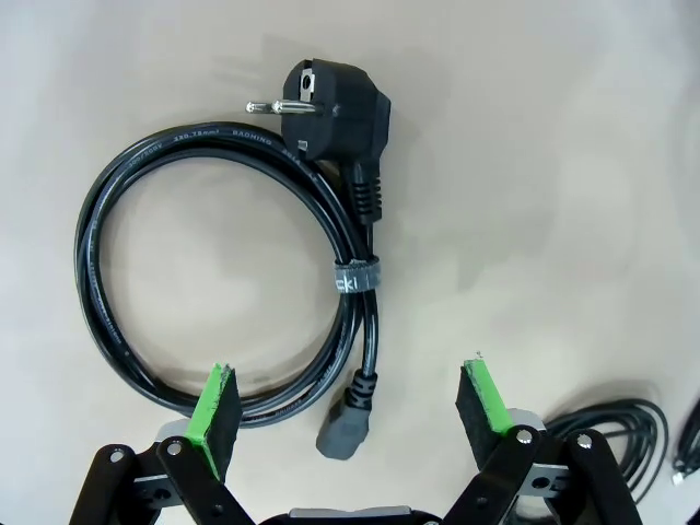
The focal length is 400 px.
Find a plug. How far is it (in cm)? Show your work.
Position in the image: (343, 431)
Edges: (332, 406), (368, 424)
Size in the image = sqrt((368 - 332)^2 + (424 - 406)^2) = 40 px
Real size: about 2.0 cm
Depth = focal length * real size / size in the image = 400 * 2.0 / 40 = 20.0 cm
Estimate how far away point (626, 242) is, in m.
0.185
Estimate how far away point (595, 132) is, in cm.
16.5
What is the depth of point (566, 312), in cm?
19.6
